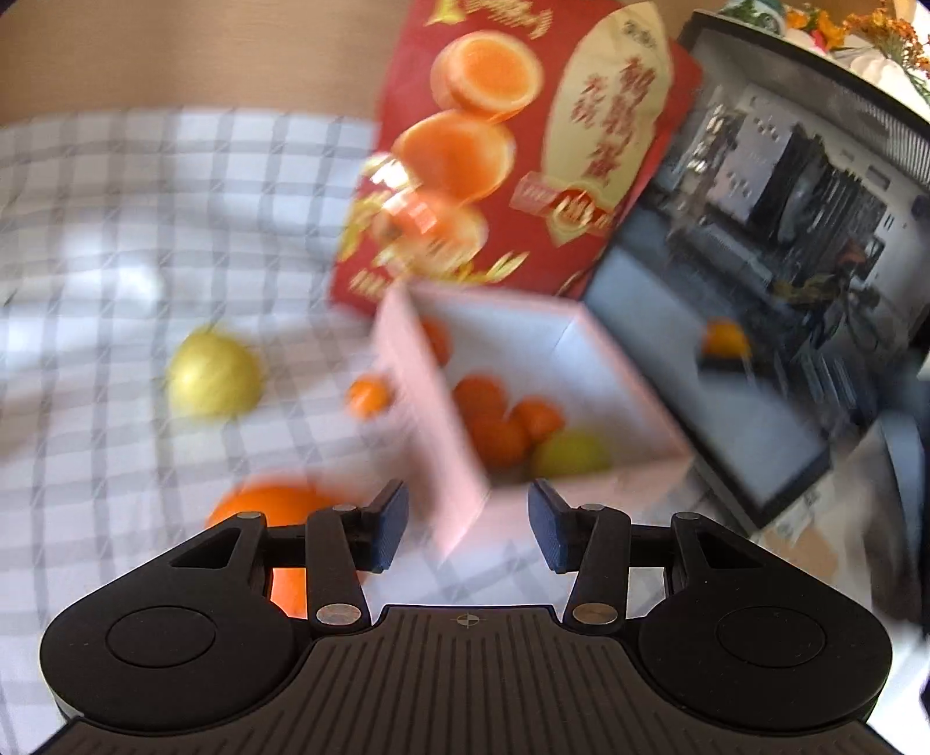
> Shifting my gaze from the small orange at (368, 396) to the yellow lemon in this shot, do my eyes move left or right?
left
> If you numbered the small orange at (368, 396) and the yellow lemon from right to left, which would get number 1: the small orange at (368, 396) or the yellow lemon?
the small orange
